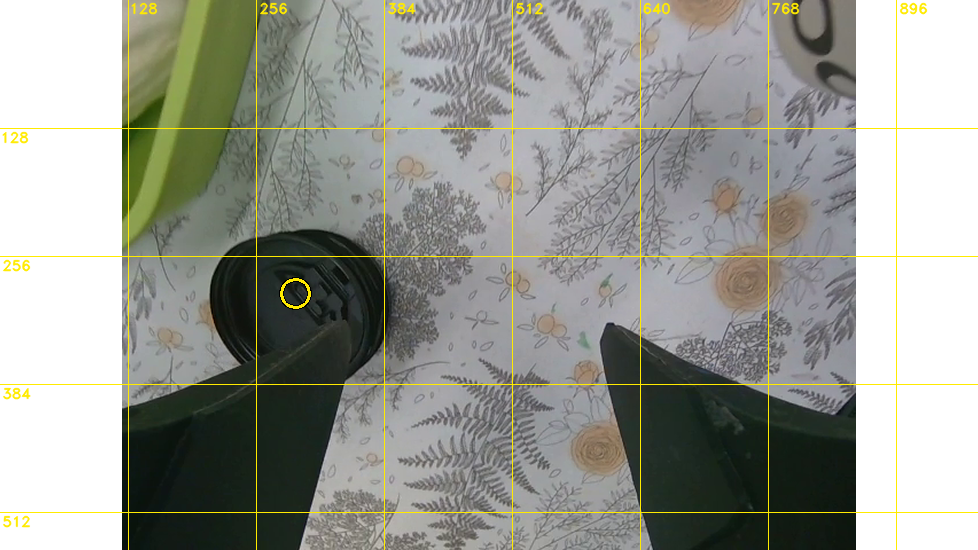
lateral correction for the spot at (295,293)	left 0.104 m
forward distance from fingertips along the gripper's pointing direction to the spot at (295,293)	0.073 m
